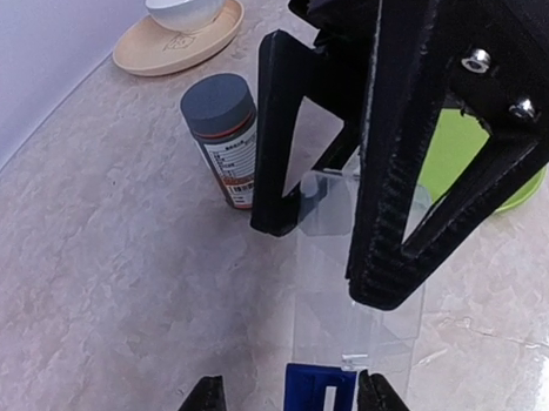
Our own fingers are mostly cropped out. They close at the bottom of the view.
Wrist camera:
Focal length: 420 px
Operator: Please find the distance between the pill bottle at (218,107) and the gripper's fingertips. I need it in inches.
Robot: 9
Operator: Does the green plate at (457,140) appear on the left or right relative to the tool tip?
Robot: right
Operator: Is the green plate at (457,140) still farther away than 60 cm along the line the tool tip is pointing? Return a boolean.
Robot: false
